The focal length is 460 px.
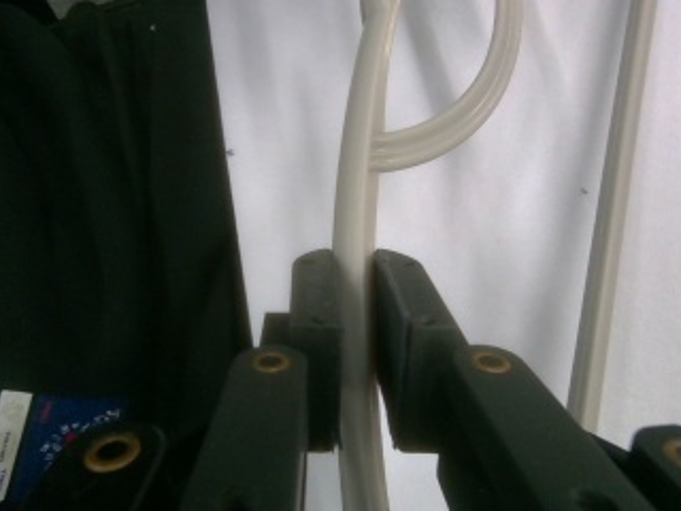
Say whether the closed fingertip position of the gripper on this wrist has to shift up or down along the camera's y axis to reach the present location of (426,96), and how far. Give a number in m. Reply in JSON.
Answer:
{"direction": "up", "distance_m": 0.073}

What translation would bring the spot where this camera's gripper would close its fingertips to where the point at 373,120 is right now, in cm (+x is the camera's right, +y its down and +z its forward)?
(0.5, -3.4, -1.7)

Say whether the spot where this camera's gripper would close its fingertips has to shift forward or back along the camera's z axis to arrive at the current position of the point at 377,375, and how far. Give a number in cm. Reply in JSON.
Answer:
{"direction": "back", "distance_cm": 2.2}

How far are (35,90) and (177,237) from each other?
0.381ft

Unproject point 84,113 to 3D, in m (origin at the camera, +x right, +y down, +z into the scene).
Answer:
(-0.147, -0.082, 0.256)

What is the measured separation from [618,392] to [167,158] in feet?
0.804

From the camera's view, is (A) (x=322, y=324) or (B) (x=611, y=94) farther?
(B) (x=611, y=94)

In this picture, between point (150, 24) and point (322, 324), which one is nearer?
point (322, 324)

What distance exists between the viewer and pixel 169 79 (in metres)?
0.286

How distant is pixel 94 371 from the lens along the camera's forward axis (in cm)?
21.4

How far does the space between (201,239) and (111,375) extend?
82mm

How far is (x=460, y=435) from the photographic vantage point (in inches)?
2.56

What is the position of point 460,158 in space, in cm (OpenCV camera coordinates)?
(4.7, -3.8, 18.6)

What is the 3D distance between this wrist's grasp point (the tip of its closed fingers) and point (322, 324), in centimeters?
3.8

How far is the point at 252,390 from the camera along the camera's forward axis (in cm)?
6.3

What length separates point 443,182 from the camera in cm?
18.5

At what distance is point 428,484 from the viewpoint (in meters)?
0.154

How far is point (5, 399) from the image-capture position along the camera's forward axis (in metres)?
0.190

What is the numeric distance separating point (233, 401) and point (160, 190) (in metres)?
0.228

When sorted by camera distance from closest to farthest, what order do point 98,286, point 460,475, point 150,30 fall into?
point 460,475 → point 98,286 → point 150,30

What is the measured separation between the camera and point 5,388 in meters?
0.191

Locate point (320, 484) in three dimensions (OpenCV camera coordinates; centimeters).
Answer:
(-0.7, 7.9, 15.9)

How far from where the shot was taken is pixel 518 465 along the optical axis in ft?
0.170

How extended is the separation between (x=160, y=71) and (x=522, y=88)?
8.64 inches

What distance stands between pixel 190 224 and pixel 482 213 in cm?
15.5

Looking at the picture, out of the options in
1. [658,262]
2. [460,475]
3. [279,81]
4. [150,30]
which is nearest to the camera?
[460,475]

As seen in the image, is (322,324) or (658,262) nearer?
(322,324)
